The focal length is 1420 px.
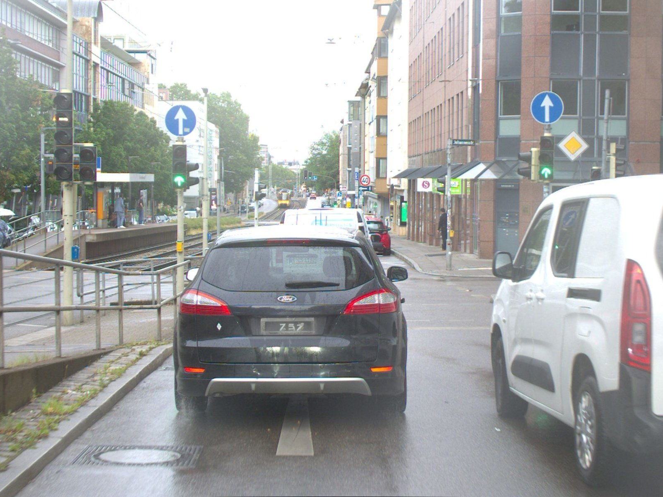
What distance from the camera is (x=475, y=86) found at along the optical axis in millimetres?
52054

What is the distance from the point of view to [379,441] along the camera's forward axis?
32.4 feet

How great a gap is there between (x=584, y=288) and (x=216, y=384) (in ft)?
9.27

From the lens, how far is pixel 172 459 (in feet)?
32.6

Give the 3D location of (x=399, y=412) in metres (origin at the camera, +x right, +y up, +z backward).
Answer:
(0.48, -1.16, -10.10)

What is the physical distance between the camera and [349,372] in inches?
394

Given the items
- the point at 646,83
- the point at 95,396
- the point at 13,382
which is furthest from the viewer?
the point at 646,83

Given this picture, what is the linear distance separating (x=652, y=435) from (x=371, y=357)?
3056 mm

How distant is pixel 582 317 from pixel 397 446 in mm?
2002

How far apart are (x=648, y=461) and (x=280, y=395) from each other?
289 centimetres

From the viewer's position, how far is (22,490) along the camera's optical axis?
779 centimetres

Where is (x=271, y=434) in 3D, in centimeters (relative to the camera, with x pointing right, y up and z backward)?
(-43, -131, -1009)

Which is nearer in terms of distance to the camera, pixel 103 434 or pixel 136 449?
pixel 136 449

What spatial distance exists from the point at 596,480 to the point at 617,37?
3892 centimetres

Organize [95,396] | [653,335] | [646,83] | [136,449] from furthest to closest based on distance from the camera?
[646,83] → [95,396] → [136,449] → [653,335]

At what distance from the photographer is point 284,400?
10417 mm

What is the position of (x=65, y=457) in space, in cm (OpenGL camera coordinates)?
(-169, -132, -901)

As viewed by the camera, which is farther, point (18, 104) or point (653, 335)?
point (18, 104)

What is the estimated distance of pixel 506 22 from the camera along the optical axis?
152 ft

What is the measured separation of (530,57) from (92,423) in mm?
37428

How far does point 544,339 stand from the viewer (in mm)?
9630

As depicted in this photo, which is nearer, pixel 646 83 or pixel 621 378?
pixel 621 378

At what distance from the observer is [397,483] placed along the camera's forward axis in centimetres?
823
